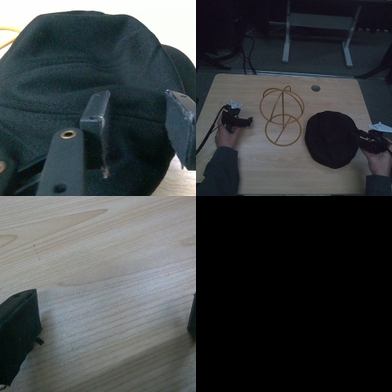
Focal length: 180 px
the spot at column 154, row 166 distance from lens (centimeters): 10.5
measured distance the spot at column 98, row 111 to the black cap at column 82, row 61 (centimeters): 6.4
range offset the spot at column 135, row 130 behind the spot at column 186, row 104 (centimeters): 2.3
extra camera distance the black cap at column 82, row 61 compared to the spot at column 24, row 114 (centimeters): 2.8
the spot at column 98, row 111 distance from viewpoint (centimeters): 8.1
